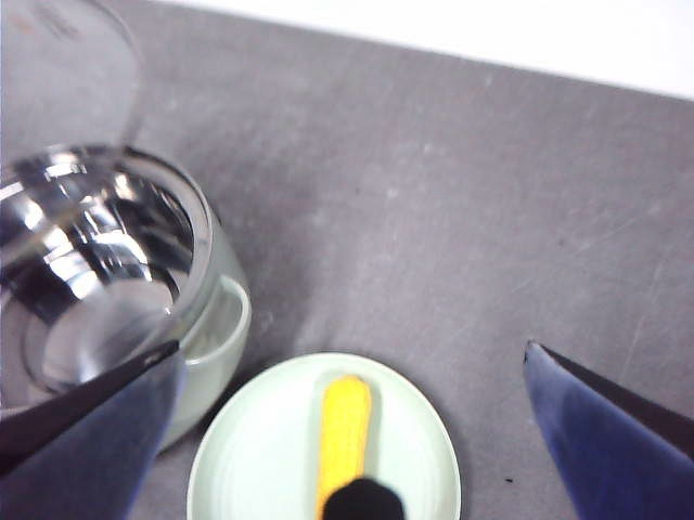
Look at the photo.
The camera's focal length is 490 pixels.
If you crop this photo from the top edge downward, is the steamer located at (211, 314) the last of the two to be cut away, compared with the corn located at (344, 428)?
no

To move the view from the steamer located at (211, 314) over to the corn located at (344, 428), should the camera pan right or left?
right

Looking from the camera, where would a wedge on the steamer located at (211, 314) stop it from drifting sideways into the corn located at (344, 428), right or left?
right

